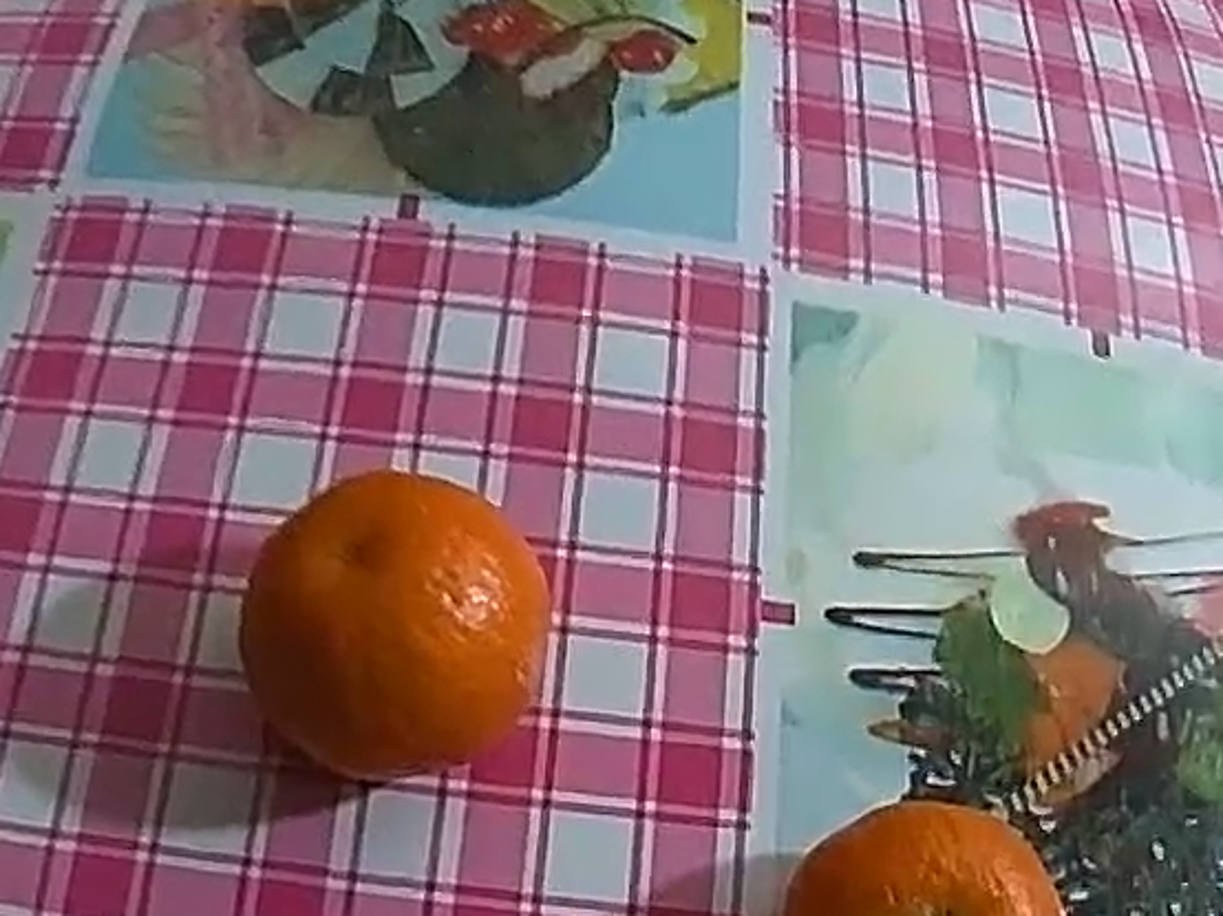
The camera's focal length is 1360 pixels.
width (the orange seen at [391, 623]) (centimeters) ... 3.8
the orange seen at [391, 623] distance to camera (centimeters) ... 16.1
